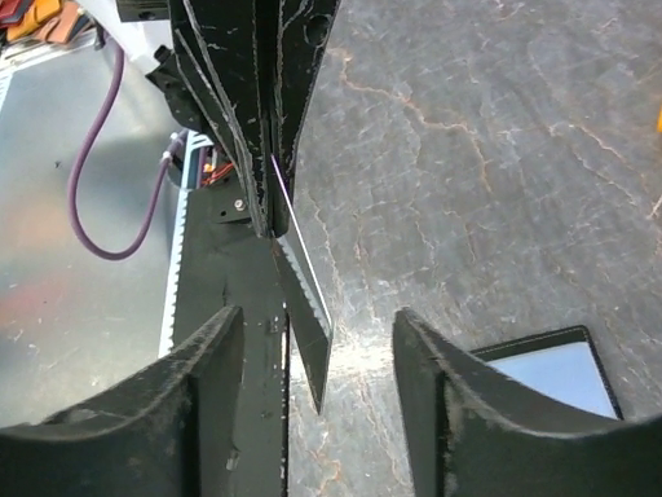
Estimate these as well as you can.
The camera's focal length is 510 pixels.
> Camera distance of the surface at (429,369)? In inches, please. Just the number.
3.8
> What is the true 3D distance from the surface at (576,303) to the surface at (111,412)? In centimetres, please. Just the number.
36.4
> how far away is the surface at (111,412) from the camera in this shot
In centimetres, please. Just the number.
7.5
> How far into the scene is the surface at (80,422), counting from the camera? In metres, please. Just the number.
0.069
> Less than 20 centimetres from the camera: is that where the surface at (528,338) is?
no
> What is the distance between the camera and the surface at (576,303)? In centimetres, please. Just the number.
37.1
